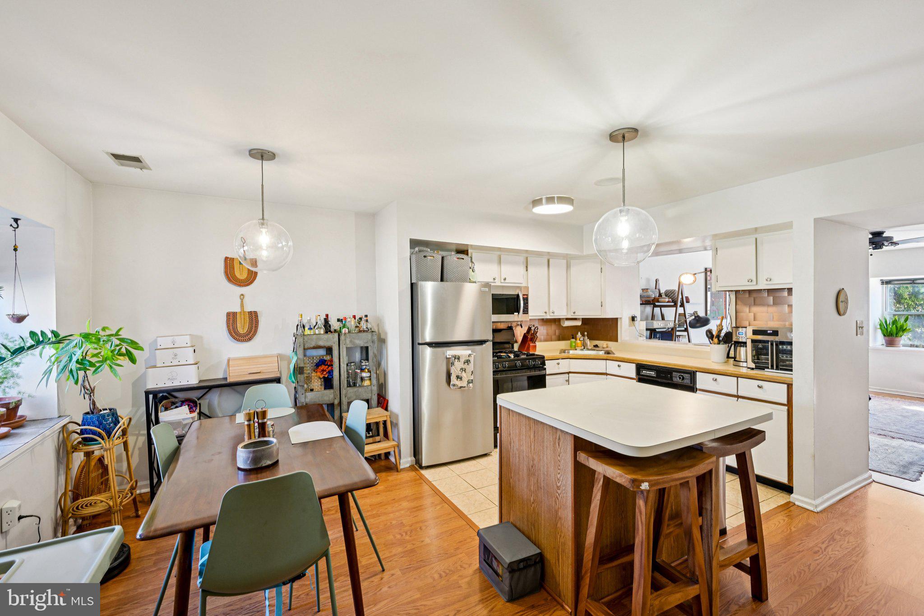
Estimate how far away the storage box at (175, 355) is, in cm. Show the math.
Opposite edges: (155, 357), (195, 355)
True size ≈ 32.3 cm
Size in the image = √((195 − 155)² + (357 − 355)²) = 40 px
Focal length ≈ 380 px
Distance from the camera = focal length × true size / size in the image = 380 × 32.3 / 40 = 306.8 cm
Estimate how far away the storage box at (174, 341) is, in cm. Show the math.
Opposite edges: (155, 342), (192, 340)
True size ≈ 29.0 cm
Size in the image = √((192 − 155)² + (342 − 340)²) = 37 px
Distance from the camera = focal length × true size / size in the image = 380 × 29.0 / 37 = 297.8 cm
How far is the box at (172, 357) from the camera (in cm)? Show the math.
Opposite edges: (155, 358), (195, 355)
True size ≈ 32.5 cm
Size in the image = √((195 − 155)² + (358 − 355)²) = 40 px
Distance from the camera = focal length × true size / size in the image = 380 × 32.5 / 40 = 308.8 cm
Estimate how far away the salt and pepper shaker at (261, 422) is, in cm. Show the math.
Opposite edges: (261, 408), (262, 437)
True size ≈ 15.2 cm
Size in the image = √((262 − 261)² + (437 − 408)²) = 29 px
Distance from the camera = focal length × true size / size in the image = 380 × 15.2 / 29 = 199.2 cm
